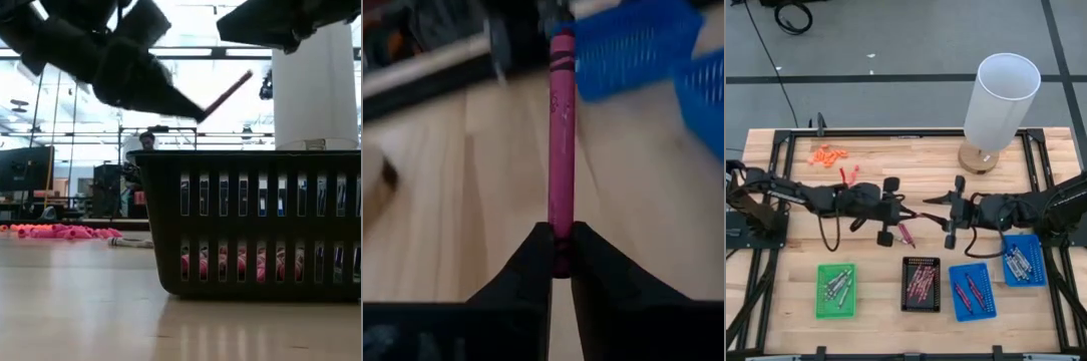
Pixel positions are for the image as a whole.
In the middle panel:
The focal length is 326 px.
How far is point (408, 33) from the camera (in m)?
1.987
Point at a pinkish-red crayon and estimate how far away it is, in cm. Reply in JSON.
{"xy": [561, 130], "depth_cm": 9.8}
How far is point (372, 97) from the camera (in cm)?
55.8
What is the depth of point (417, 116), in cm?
50.2
